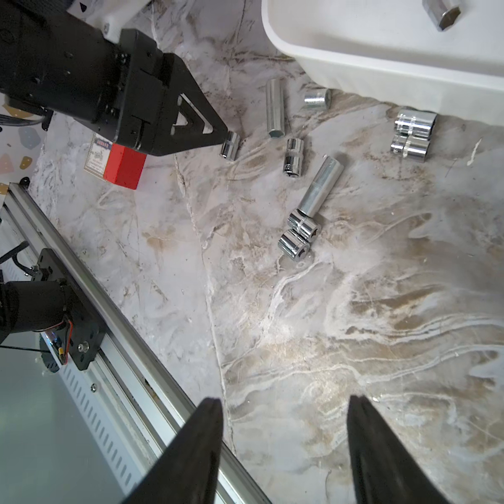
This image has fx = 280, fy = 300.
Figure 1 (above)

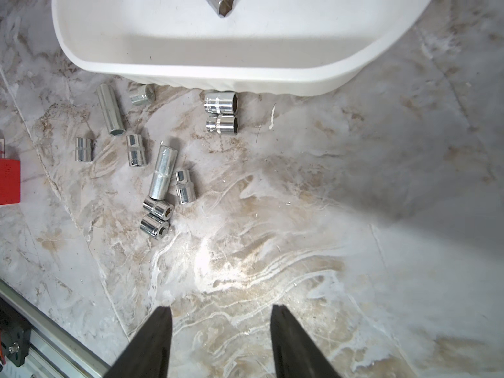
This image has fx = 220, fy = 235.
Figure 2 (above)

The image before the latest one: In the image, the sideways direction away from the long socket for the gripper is left.
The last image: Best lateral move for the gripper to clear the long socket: right.
